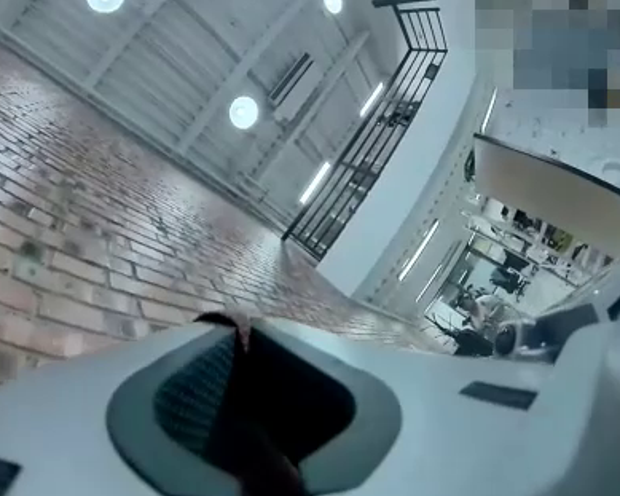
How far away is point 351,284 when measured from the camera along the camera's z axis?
3.23 metres

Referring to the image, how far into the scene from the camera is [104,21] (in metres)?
1.61

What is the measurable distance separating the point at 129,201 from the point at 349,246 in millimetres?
2924

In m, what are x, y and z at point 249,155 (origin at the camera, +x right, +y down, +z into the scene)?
(-1.250, -1.973, 4.761)

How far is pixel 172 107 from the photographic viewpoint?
3170mm

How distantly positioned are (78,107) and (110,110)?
4.764ft

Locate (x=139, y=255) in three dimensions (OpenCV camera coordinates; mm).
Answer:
(-453, 40, 550)

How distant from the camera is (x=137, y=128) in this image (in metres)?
2.78

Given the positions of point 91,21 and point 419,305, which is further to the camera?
point 419,305

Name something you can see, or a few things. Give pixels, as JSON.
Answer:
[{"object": "dark cloth", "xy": [271, 480]}]

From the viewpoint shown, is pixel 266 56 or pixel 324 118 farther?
pixel 324 118

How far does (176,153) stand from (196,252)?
11.671ft

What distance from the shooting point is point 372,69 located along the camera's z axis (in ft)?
18.17

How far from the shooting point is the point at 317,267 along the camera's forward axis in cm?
350.2

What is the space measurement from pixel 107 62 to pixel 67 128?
9.380 ft

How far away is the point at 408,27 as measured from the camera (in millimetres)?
3573

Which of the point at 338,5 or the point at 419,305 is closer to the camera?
the point at 338,5

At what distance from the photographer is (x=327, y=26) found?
13.790 feet
